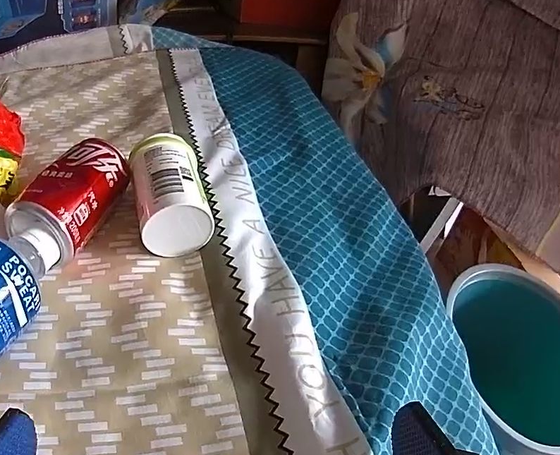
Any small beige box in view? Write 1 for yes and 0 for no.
0

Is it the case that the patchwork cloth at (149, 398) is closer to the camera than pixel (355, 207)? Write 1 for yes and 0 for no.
1

